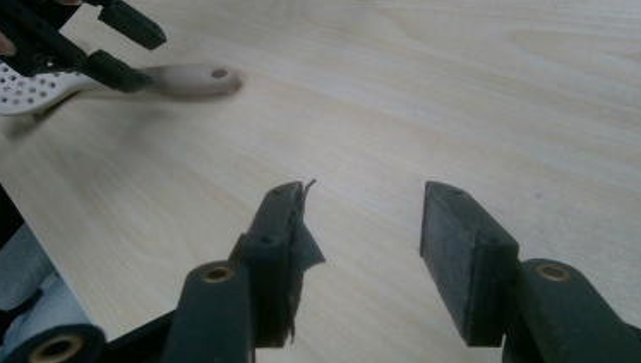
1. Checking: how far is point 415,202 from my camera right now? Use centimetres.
About 17.7cm
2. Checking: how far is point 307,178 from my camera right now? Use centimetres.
About 21.0cm
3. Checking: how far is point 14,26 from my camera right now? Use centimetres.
About 21.3cm
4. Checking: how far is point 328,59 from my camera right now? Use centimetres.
About 24.6cm
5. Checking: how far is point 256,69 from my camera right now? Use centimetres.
About 27.4cm
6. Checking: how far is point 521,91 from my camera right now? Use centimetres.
About 17.8cm
